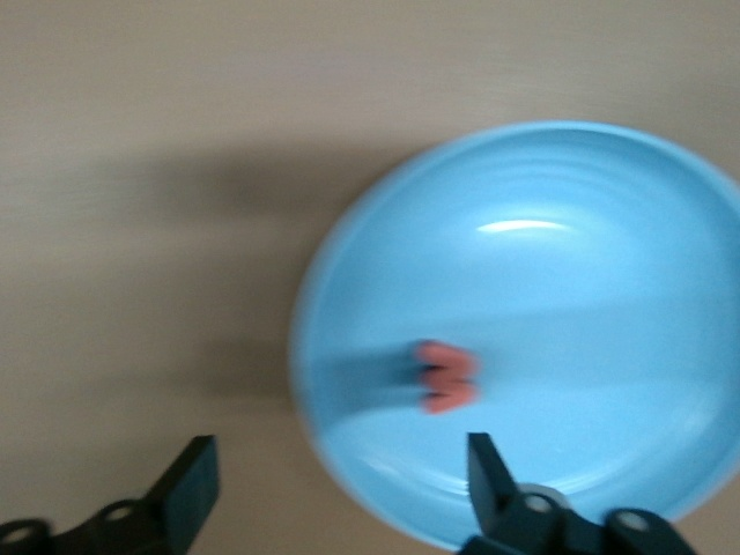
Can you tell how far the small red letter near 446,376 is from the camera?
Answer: 203 mm.
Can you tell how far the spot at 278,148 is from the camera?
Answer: 189 mm.
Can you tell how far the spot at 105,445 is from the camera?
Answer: 232 mm.
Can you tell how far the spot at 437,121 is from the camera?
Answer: 184 mm.
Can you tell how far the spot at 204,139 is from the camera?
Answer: 190 mm.
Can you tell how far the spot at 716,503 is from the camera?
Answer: 224 mm.
